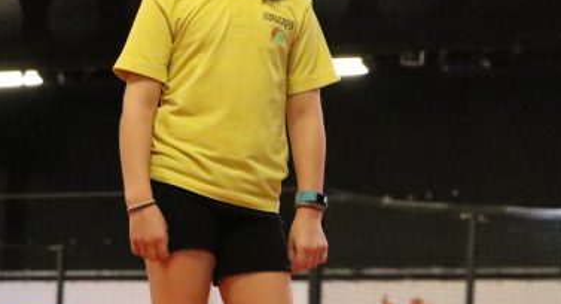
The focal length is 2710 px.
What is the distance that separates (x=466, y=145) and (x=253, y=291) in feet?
74.1

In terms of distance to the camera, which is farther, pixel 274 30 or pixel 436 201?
pixel 436 201

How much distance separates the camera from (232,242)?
504 cm

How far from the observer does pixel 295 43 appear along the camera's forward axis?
5.27 m

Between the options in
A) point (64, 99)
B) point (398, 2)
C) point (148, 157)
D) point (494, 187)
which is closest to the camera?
point (148, 157)

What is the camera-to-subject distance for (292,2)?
5273mm

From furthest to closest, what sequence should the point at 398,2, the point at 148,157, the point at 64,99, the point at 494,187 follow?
the point at 64,99 → the point at 494,187 → the point at 398,2 → the point at 148,157

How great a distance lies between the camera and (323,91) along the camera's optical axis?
2849 cm

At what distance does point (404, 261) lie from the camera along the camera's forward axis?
21577 millimetres

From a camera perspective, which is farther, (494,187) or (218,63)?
(494,187)

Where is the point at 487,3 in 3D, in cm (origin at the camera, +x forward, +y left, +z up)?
(2170, -165, 119)

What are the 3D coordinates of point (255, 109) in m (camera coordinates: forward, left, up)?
(5.05, 0.05, 0.08)

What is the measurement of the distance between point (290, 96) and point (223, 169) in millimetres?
332

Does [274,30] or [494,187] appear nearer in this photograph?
[274,30]

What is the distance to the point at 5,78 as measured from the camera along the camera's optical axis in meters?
26.5

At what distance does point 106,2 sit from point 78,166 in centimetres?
584

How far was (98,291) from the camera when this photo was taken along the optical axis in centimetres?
1916

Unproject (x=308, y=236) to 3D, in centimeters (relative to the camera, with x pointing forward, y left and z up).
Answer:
(505, -5, -16)

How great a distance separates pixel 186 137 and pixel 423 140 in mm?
22999

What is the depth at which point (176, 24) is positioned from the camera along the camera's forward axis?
200 inches

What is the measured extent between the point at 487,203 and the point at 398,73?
1.97 m

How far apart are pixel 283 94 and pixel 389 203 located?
7.63 m

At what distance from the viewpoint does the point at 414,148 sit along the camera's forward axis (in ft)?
91.9
